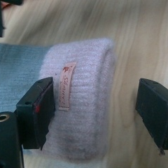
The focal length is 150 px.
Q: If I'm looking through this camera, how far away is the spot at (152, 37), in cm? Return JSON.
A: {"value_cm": 13.1}
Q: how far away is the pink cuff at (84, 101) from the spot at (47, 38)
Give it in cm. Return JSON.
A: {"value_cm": 11.9}
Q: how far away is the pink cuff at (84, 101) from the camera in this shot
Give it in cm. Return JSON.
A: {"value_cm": 9.5}
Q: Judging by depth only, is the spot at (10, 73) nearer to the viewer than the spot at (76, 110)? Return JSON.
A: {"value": false}
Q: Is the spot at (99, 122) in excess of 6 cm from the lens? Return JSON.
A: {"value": true}
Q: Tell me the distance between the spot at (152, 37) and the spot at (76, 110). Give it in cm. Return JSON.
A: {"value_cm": 9.2}
